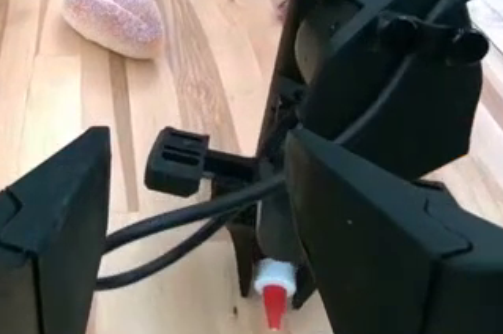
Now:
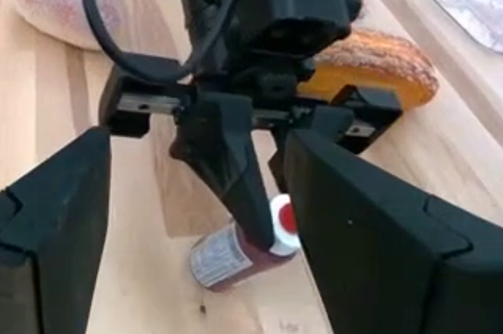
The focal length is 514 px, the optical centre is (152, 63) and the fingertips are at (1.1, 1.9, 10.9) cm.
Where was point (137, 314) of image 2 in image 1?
[170, 314]
